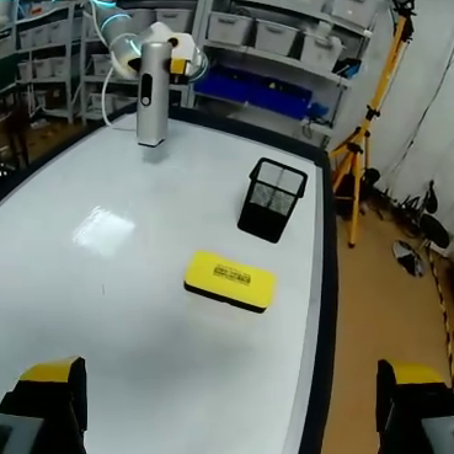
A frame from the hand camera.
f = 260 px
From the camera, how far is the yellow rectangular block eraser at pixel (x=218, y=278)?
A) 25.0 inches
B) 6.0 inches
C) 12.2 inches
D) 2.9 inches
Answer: C)
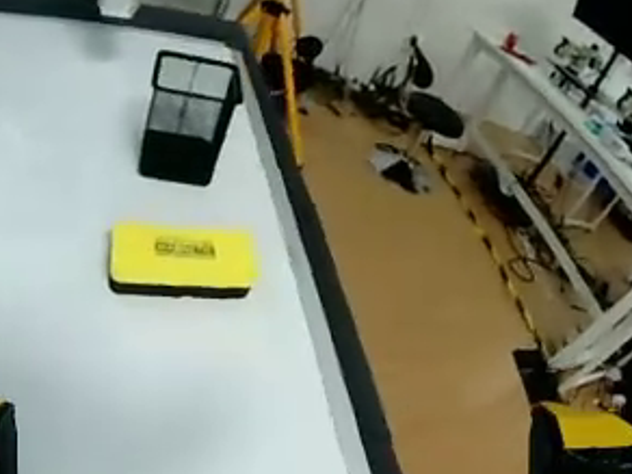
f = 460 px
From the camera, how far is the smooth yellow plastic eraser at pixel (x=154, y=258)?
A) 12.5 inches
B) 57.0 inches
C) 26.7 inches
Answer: A)
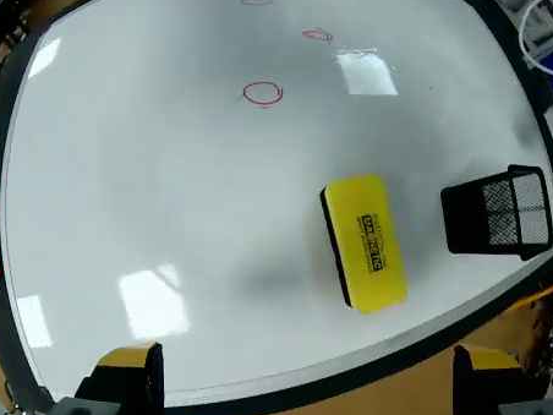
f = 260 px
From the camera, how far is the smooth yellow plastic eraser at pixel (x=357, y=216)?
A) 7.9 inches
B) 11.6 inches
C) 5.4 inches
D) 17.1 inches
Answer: A)
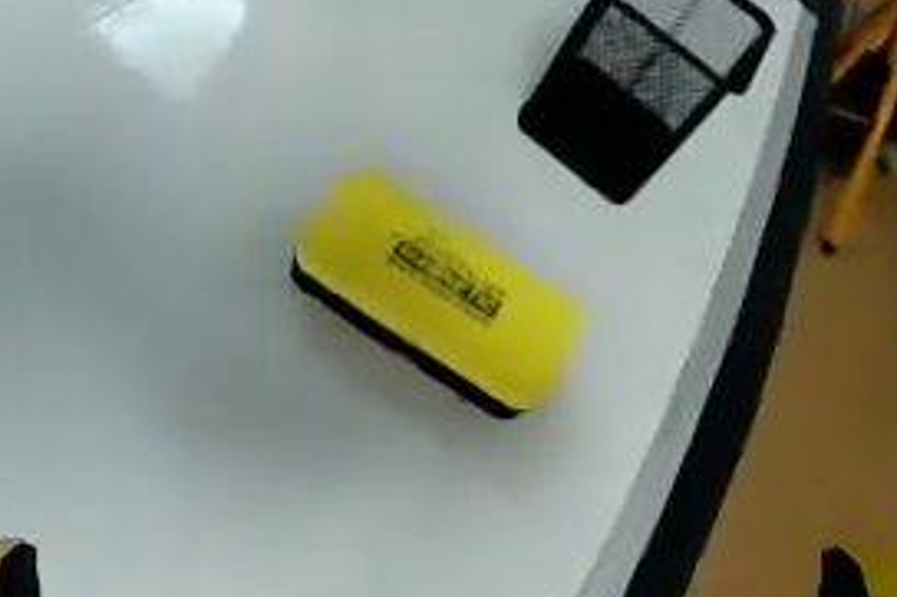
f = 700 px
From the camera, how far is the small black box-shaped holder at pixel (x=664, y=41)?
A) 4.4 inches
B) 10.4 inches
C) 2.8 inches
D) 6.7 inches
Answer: B)
